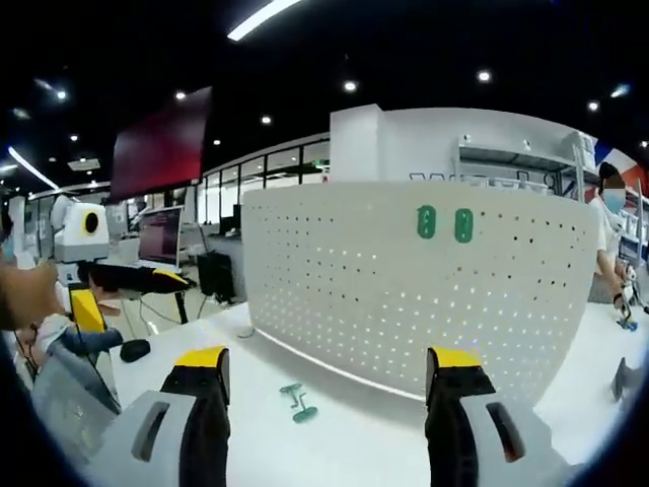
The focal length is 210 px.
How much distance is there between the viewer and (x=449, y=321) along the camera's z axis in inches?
10.42

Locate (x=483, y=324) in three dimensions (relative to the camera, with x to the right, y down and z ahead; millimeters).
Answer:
(222, 104, 234)

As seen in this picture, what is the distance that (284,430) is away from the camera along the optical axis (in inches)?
9.65

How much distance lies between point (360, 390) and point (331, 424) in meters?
0.100

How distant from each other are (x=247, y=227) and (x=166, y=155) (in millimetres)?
444

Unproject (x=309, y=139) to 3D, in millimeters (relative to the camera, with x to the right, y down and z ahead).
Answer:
(-349, -2201, 3805)

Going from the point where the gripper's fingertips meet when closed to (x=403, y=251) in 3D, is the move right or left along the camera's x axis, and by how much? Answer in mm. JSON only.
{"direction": "right", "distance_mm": 96}

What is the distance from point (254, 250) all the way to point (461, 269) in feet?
1.409

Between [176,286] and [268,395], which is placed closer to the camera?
[176,286]

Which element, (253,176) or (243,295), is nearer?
(243,295)

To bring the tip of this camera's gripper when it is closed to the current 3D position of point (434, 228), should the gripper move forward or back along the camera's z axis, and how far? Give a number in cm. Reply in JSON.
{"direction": "forward", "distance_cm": 13.5}

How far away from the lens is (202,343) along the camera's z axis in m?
0.448

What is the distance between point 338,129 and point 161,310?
326.6 centimetres

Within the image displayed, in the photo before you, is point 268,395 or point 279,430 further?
point 268,395

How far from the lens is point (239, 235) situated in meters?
2.639

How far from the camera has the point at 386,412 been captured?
283mm

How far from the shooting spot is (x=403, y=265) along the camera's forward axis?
296mm

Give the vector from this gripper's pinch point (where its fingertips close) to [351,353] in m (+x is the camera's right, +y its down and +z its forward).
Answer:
(0.034, 0.138, 0.245)

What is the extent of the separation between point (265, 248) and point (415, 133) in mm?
2716

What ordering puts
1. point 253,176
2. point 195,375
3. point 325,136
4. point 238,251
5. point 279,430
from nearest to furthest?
1. point 195,375
2. point 279,430
3. point 238,251
4. point 325,136
5. point 253,176

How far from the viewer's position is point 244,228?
0.499 m

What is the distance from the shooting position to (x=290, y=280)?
0.432m

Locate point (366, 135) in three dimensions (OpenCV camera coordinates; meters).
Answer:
(0.496, -1.479, 2.421)

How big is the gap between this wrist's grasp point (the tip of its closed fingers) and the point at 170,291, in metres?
0.198

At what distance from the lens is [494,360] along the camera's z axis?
0.731 feet

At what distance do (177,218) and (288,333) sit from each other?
0.588m

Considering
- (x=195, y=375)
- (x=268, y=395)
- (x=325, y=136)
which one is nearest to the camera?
(x=195, y=375)
